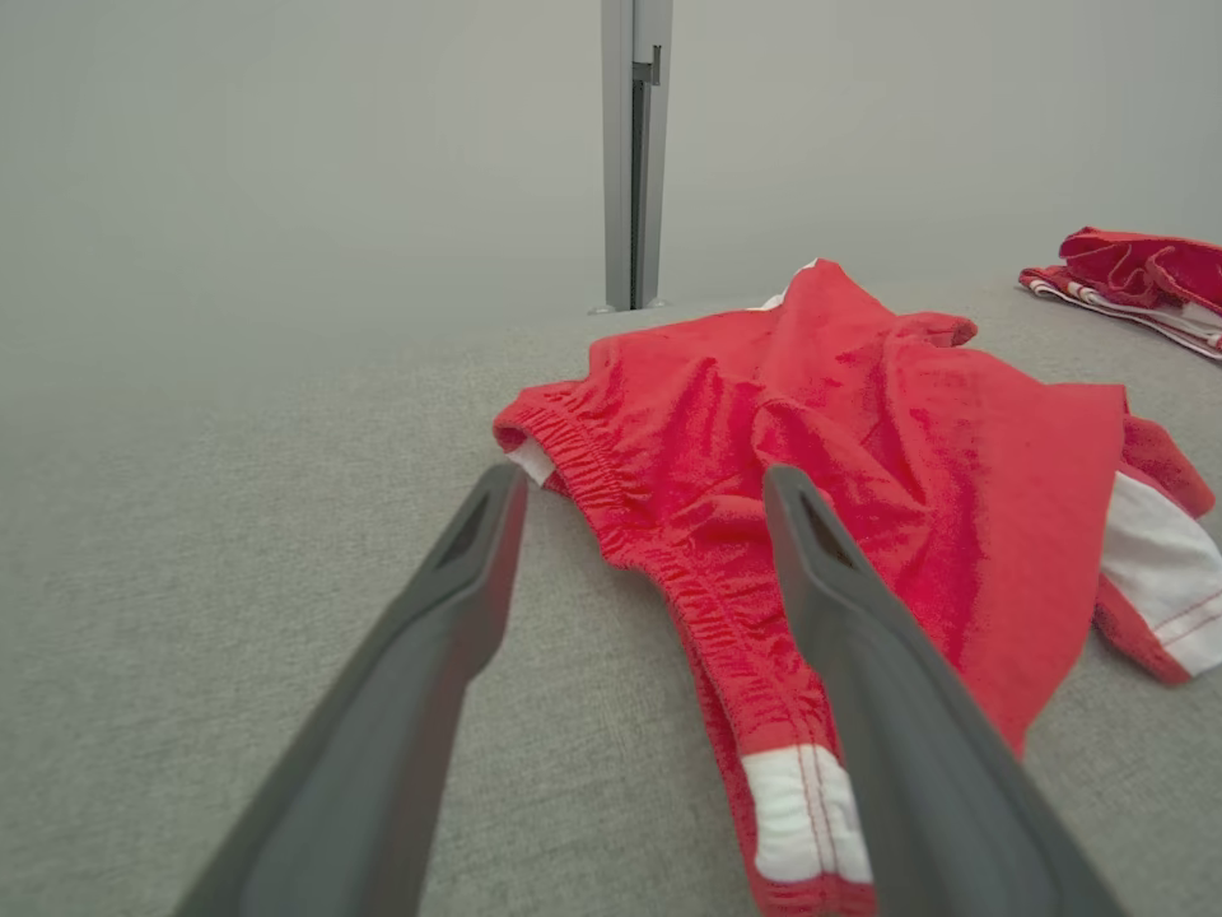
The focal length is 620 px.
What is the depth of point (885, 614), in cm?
7.4
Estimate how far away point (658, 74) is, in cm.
61.3
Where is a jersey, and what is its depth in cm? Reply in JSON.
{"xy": [1188, 287], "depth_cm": 39.1}
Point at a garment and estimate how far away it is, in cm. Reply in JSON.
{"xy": [934, 445], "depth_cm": 21.4}
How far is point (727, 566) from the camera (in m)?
0.187
